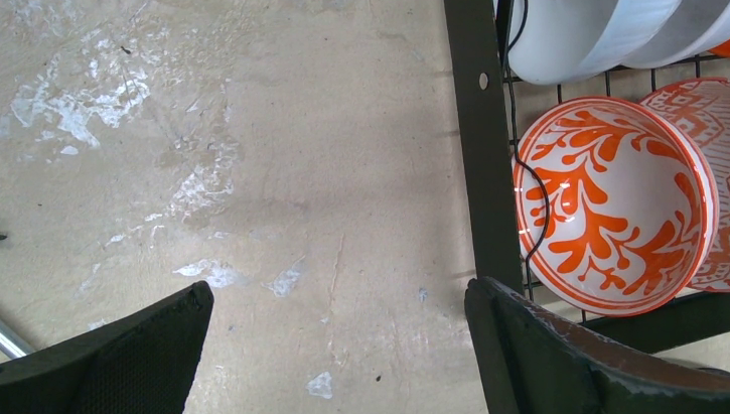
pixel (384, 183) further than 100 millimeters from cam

Yes.

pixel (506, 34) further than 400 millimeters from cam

No.

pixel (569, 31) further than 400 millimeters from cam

No.

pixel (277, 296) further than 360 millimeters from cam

No.

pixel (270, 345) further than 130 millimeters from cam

Yes.

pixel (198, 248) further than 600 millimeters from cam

No.

